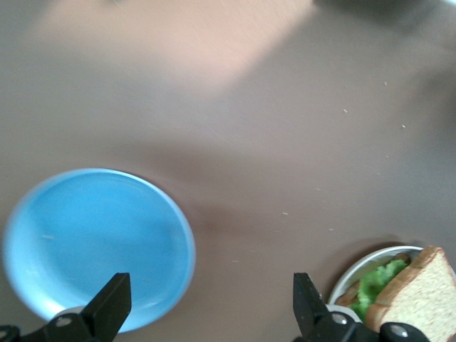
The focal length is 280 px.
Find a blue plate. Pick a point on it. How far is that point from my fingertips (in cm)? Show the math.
Where the fingertips would meet: pixel (213, 278), depth ~ 16.4 cm
Blue plate: pixel (90, 224), depth ~ 32.0 cm
Forward = object depth - fingertip depth = 32.0 - 16.4 = 15.6 cm
Right of the fingertips ~ -15.2 cm
Down from the fingertips ~ -0.3 cm
Straight-line distance = sqrt(forward**2 + right**2 + down**2) = sqrt(15.6**2 + (-15.2)**2 + (-0.3)**2) = 21.8 cm
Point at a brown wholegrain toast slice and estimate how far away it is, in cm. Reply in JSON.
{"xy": [418, 298], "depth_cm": 34.8}
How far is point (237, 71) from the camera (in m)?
0.319
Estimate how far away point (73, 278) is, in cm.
32.8
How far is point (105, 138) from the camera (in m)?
0.312
